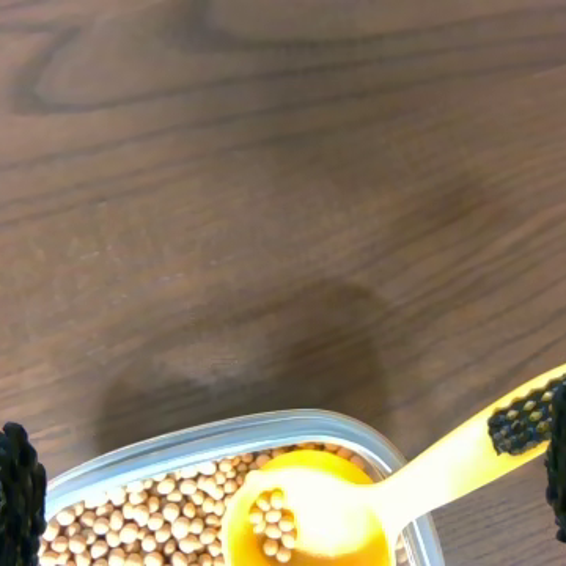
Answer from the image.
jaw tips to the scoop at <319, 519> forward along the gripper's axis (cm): 5.9
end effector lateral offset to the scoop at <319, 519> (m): right by 0.015
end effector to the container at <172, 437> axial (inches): 3.0
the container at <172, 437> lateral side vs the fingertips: left
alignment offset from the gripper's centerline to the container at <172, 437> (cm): left by 3.9, then down by 6.0
